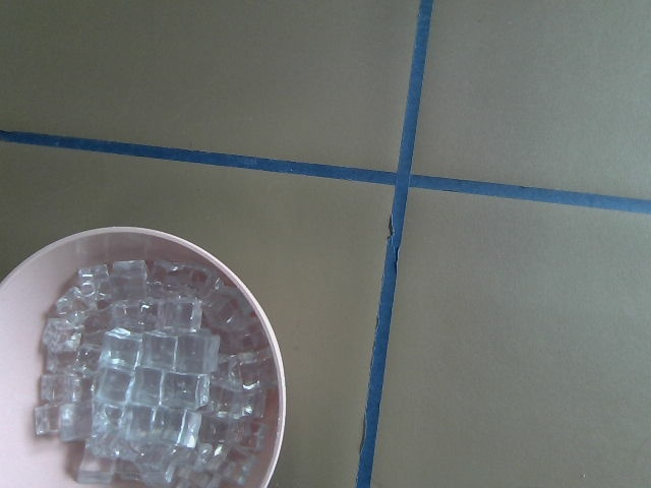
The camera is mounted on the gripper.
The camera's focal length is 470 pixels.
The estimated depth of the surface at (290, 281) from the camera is 366 mm.
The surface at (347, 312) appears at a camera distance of 359 mm.
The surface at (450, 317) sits 351 mm from the camera.
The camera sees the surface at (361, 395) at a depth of 353 mm.
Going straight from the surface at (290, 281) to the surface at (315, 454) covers 132 mm.
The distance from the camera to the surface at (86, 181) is 392 mm.
